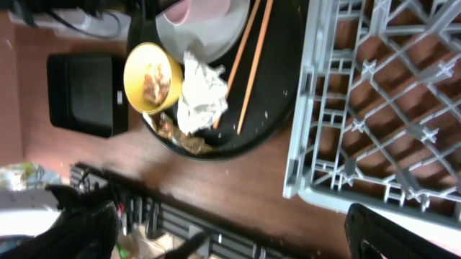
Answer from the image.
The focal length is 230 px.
### The yellow bowl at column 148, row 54 sits on which side of the fingers, left or right? Reply in plain English.
Aligning the TCP with the yellow bowl requires a shift to the left.

### Give the depth of the yellow bowl relative to the camera. Reply in plain English.
Looking through the camera, the yellow bowl is about 43.3 cm away.

### In the wrist camera, up or down from the end effector centerline, how far is the yellow bowl? Reply in plain English.
For the arm to point straight at the yellow bowl, its up/down shift in the gripper's own frame is 1.8 cm up.

